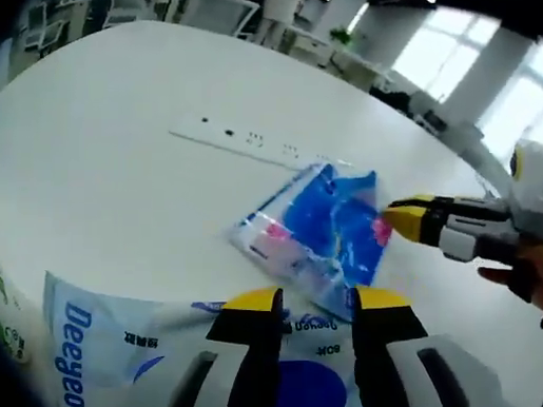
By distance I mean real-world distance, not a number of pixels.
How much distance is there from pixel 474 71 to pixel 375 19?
368.1cm

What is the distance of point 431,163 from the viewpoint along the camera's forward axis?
475 mm

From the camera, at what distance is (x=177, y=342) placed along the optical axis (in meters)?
0.090

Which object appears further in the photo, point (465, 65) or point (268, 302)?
point (465, 65)

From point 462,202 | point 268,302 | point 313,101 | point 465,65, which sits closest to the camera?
point 268,302

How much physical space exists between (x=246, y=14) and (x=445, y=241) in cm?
149.6

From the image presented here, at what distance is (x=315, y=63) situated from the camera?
2.308 meters

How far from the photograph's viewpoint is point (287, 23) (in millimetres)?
1764

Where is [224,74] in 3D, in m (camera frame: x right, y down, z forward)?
(-0.090, -0.219, 0.336)

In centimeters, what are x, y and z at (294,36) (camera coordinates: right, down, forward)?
(18.4, -189.4, 202.3)

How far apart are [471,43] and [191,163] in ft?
11.767

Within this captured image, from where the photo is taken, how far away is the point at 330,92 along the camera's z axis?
0.495m

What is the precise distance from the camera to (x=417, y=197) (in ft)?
0.608

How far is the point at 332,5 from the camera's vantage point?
10.967ft

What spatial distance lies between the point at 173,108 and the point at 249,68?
0.834 feet

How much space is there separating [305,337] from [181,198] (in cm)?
12.6

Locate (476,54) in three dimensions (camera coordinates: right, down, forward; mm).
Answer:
(2495, -1916, 1420)

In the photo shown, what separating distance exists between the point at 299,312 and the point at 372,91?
2.526 m

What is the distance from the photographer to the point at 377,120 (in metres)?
0.497

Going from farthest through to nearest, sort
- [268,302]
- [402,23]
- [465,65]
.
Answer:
1. [402,23]
2. [465,65]
3. [268,302]

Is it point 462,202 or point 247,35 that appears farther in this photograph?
point 247,35

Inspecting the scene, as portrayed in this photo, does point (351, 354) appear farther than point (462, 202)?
No

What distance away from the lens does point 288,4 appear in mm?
1530
